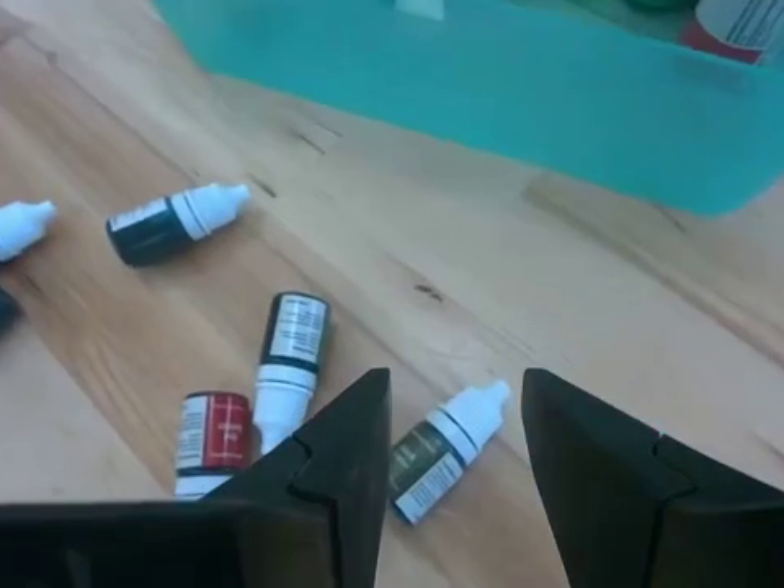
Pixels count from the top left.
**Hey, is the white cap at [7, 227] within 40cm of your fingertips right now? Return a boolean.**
True

